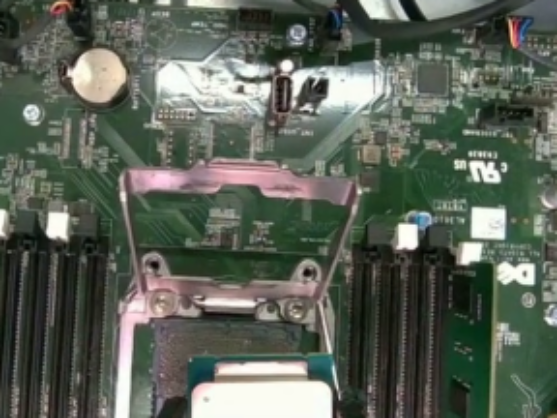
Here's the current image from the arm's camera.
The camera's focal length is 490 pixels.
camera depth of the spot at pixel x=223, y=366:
5.9 inches
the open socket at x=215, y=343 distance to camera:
6.8 inches
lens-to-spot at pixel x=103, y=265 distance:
6.7 inches
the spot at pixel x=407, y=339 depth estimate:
7.1 inches
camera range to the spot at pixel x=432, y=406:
7.0 inches
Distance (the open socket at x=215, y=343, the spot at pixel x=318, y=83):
3.9 inches
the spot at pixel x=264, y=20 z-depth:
7.2 inches
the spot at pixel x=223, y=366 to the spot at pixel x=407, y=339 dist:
2.7 inches
